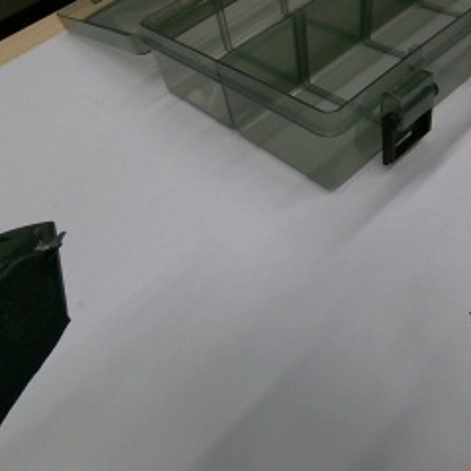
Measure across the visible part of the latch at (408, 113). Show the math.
Actual span ≈ 3.2 cm
Edge pixels: (404, 154), (412, 76)
Apparent span = √((412 − 404)² + (154 − 76)²) = 78 px
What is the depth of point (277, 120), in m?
0.174
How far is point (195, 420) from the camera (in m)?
0.133
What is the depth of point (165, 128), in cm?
22.6
